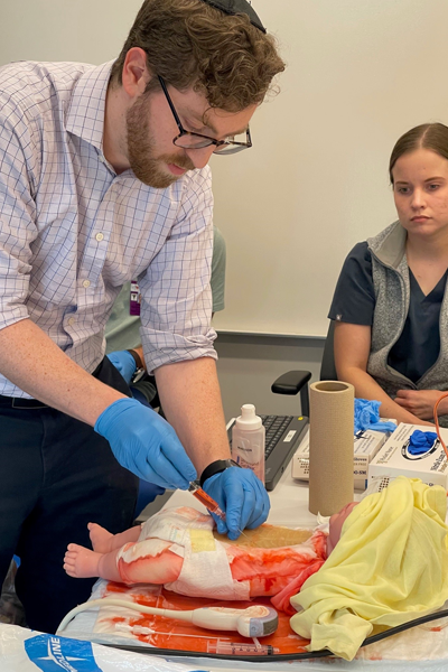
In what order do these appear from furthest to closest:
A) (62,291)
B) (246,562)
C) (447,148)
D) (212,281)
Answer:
(212,281) > (447,148) > (62,291) > (246,562)

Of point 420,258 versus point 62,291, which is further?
point 420,258

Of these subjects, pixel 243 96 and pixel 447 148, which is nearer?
pixel 243 96

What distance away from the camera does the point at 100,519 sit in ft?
4.82

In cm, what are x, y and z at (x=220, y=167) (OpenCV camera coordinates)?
(-2, -77, 305)

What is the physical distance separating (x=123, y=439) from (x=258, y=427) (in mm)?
297

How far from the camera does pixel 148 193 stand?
138 centimetres

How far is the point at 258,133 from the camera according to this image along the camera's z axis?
2980 millimetres

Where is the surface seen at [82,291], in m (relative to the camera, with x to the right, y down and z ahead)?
(-0.29, -0.09, 1.35)

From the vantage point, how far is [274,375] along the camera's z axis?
3.20 meters

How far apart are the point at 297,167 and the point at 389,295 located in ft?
3.14

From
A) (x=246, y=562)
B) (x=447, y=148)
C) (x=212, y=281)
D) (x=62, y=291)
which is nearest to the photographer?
(x=246, y=562)

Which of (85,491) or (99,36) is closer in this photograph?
(85,491)

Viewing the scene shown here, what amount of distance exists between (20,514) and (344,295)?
4.55 feet

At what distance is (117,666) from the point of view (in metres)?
0.77

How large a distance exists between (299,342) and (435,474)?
1.87 m

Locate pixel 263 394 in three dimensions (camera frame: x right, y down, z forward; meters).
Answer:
(0.19, 0.29, 3.23)

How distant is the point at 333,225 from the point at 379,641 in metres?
2.30

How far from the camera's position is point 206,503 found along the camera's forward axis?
114cm

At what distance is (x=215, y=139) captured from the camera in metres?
1.20

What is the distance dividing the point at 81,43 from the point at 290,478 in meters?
2.48

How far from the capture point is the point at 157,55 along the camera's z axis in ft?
3.77

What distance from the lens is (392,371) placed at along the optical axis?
2.25 m
